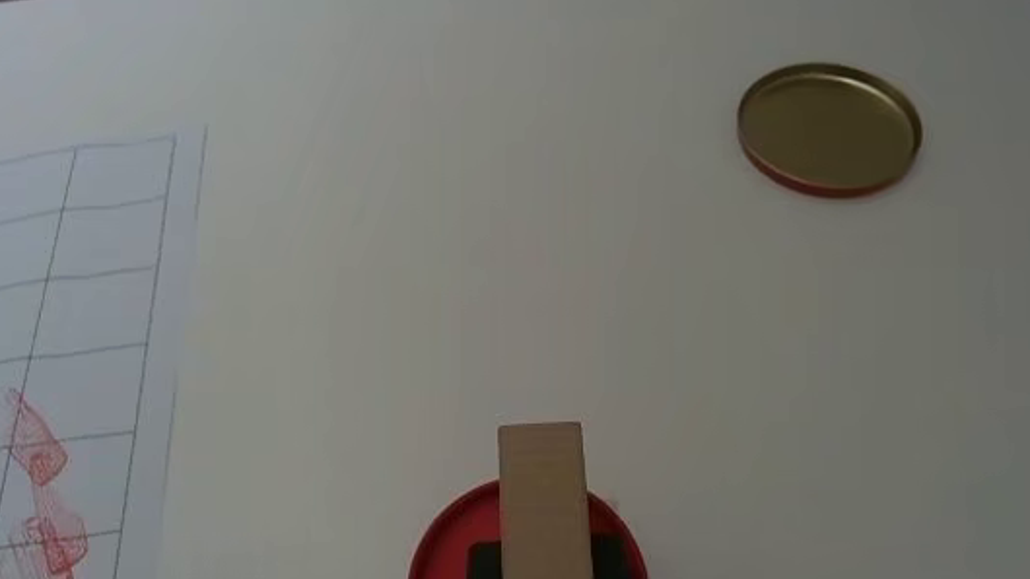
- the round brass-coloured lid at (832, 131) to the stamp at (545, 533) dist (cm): 21.5
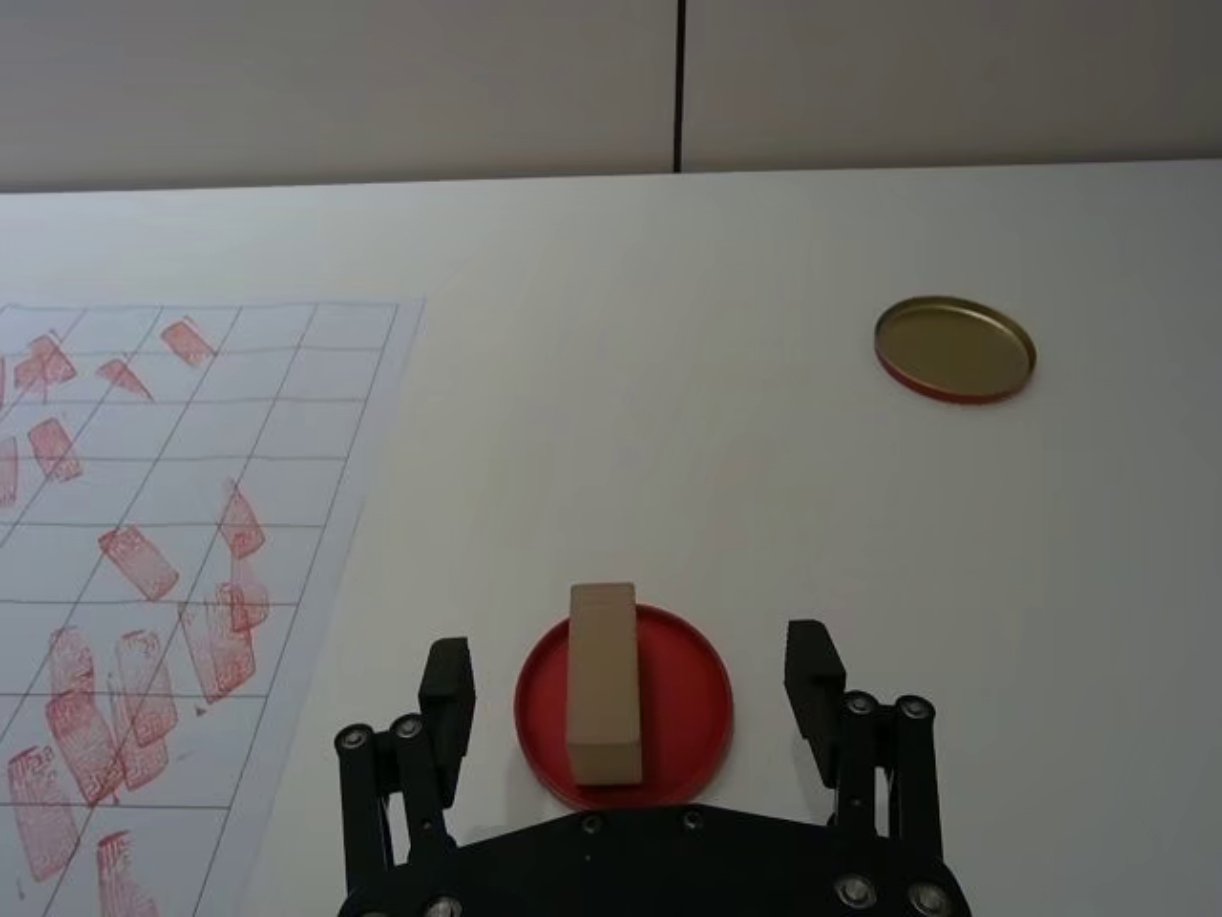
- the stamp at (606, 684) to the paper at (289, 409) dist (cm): 19.9
